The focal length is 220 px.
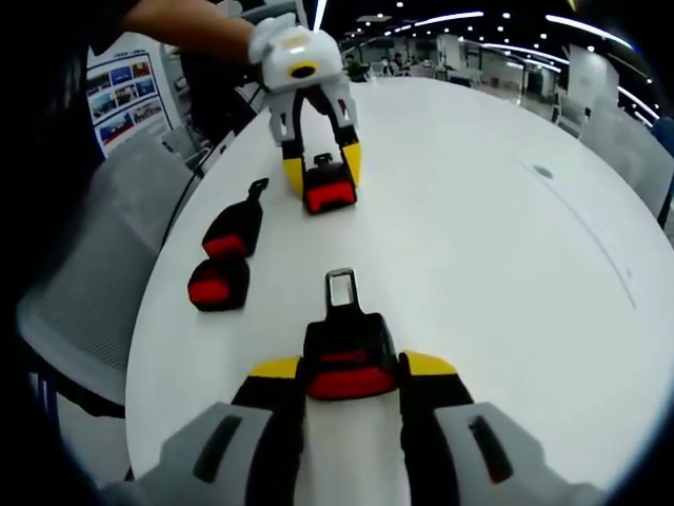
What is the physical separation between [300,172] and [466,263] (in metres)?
0.18

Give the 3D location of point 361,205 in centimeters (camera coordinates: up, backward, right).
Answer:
(5.6, -22.4, 1.7)

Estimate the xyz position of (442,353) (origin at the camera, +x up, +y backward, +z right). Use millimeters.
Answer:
(-59, -121, 61)

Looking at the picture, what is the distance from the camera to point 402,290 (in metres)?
0.15

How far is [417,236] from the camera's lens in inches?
7.29

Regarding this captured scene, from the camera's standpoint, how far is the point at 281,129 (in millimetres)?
200

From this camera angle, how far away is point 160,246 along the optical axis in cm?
26.8

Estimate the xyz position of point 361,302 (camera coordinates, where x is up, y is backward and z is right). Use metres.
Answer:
(-0.030, -0.155, 0.012)

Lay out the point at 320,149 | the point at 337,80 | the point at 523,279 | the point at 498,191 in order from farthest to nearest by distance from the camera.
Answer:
1. the point at 320,149
2. the point at 498,191
3. the point at 337,80
4. the point at 523,279

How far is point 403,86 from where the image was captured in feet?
2.60

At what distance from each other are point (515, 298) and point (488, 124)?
1.561ft

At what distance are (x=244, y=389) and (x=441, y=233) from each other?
0.18 meters

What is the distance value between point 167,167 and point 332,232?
37.8 centimetres

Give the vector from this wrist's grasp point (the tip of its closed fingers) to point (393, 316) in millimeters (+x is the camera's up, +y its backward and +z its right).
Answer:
(24, -18, 28)

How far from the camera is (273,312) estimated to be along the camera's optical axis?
0.524ft

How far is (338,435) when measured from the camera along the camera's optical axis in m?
0.10

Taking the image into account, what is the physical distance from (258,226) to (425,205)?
17.1cm

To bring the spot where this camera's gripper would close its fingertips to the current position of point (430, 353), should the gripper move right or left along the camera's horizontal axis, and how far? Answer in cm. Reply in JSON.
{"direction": "right", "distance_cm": 4.9}

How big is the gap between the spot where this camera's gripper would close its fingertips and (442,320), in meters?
0.07

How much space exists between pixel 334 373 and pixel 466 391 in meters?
0.06

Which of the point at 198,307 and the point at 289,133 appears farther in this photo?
the point at 289,133

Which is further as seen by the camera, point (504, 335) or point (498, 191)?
point (498, 191)

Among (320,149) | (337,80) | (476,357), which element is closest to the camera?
(476,357)

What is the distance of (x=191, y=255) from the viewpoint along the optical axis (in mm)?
222

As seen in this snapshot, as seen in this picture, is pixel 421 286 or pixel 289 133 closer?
pixel 421 286

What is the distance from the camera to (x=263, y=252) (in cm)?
20.3

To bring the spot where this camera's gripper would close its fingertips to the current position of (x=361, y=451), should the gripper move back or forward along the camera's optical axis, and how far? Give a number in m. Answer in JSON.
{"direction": "back", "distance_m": 0.034}
